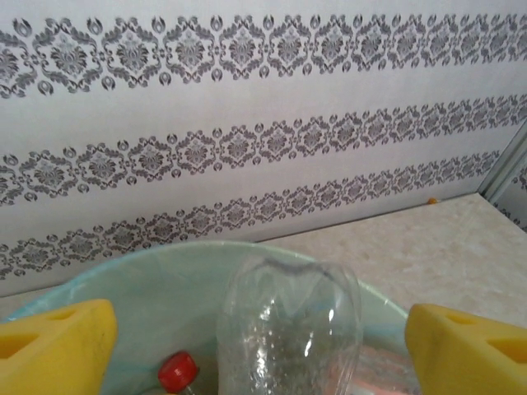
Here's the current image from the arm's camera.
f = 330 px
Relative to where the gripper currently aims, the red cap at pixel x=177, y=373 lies 69 millimeters to the left and 174 millimeters down.
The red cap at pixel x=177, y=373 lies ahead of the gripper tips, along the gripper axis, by 107 millimeters.
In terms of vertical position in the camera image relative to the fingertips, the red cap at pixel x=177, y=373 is further down.
